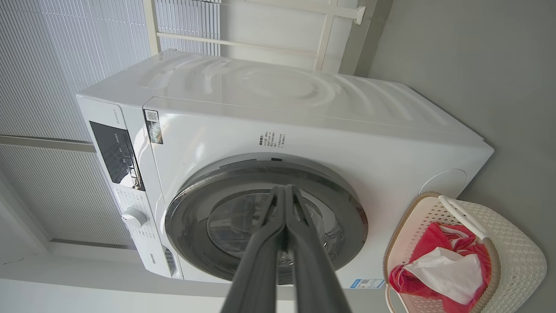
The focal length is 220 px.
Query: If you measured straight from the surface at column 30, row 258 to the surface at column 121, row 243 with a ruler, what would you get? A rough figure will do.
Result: 693 millimetres
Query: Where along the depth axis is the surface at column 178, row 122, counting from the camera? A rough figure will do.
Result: 384 millimetres
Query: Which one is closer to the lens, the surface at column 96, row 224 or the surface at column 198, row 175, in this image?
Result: the surface at column 198, row 175
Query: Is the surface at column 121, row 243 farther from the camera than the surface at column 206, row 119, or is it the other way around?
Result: the surface at column 121, row 243
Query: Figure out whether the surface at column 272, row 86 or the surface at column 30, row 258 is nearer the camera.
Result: the surface at column 272, row 86
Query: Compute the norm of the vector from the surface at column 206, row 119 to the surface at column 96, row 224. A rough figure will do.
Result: 1930 millimetres
